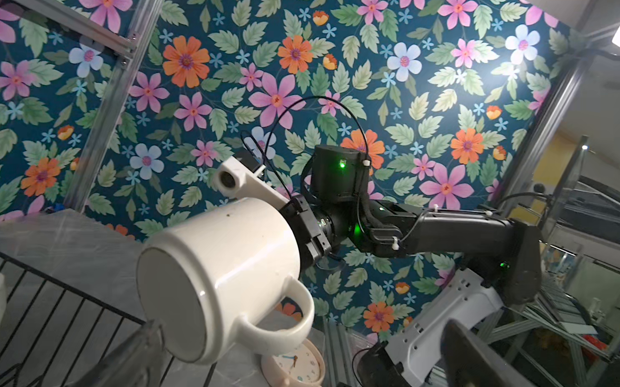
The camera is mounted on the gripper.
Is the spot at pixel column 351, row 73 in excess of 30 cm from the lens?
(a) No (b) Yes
b
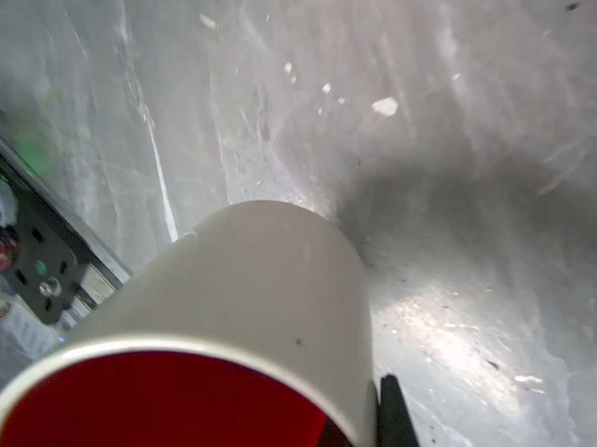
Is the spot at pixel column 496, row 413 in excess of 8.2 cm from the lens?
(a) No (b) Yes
b
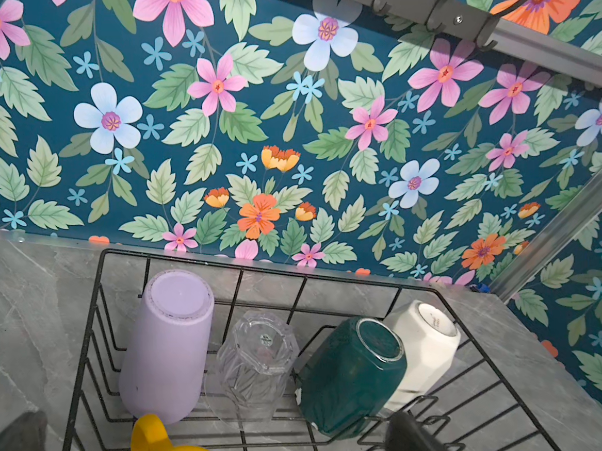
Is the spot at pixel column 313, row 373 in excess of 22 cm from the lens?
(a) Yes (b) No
a
